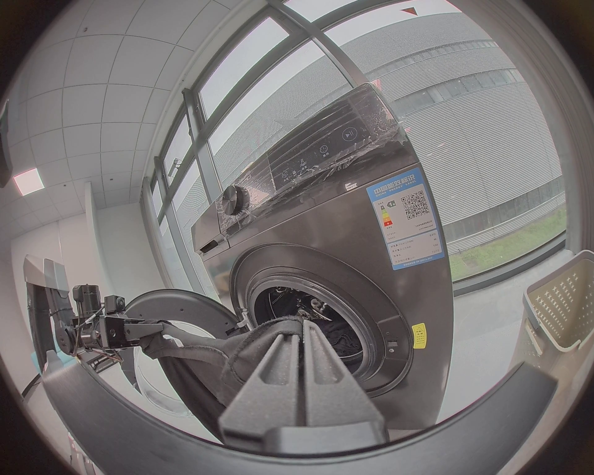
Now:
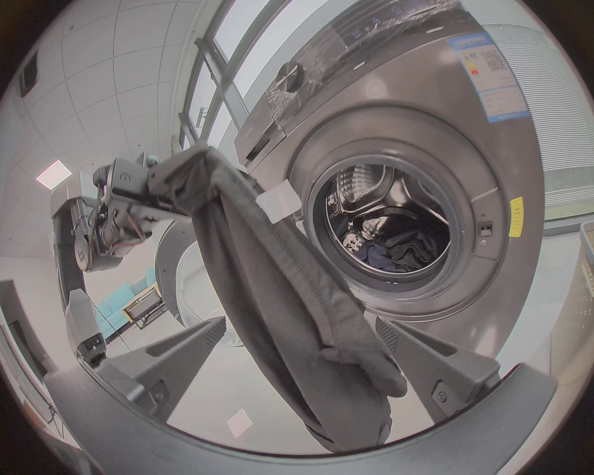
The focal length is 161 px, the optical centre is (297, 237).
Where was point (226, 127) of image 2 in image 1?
[194, 181]
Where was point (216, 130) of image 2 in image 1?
[185, 182]
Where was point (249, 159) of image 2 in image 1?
[202, 251]
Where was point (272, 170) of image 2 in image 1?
[220, 267]
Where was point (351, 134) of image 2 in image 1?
[279, 262]
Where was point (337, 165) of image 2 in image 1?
[269, 282]
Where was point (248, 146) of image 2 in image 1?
[202, 241]
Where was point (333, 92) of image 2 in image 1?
[264, 227]
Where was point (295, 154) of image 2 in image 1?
[237, 263]
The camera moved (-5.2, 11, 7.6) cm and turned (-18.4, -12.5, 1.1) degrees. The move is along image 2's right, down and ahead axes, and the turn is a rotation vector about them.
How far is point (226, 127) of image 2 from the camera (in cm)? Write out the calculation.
In image 1: (194, 181)
Lens distortion: too large to triangulate
Depth ≈ 154.3 cm
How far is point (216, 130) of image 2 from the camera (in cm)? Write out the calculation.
In image 1: (185, 182)
Lens distortion: too large to triangulate
Depth ≈ 170.8 cm
